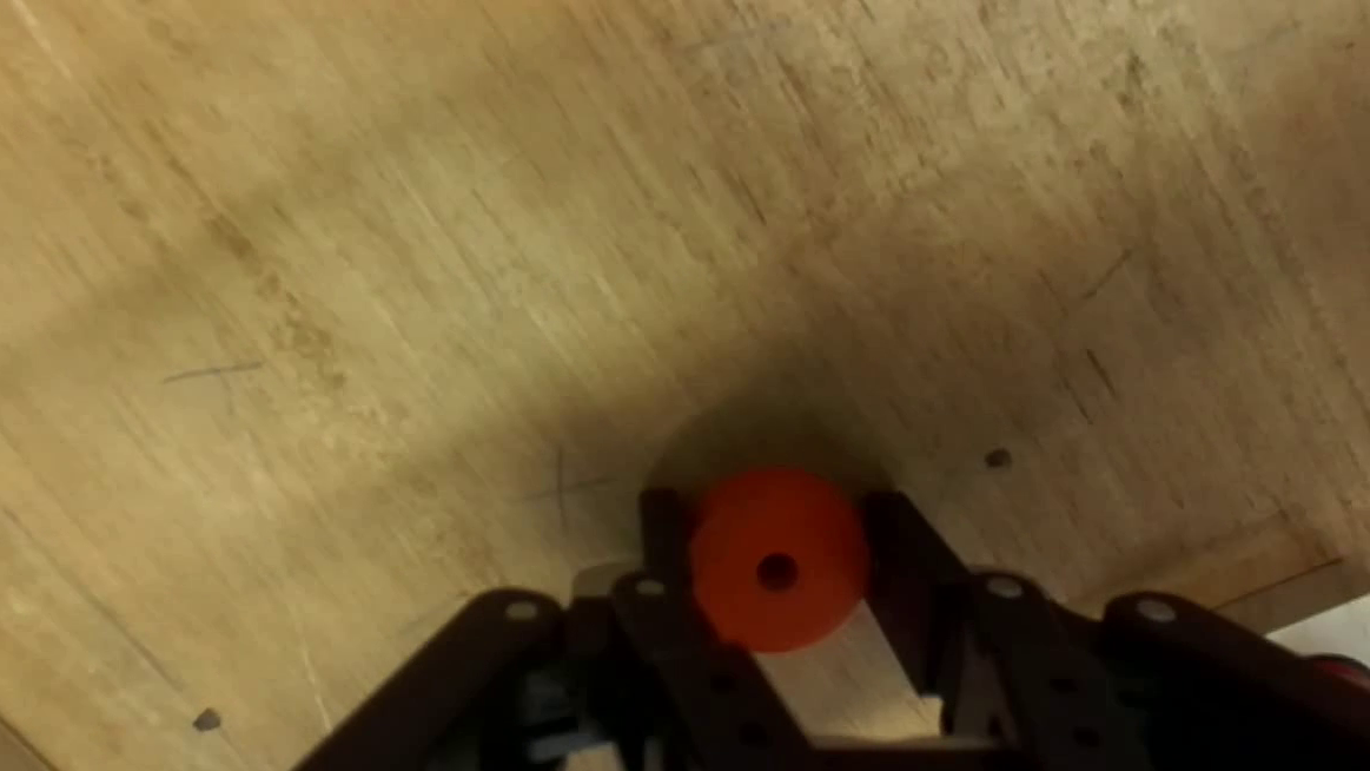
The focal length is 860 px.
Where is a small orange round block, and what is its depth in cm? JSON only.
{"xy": [776, 625], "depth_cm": 15.8}
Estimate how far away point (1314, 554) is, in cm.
17.2
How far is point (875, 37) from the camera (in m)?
0.144
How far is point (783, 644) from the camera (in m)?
0.159
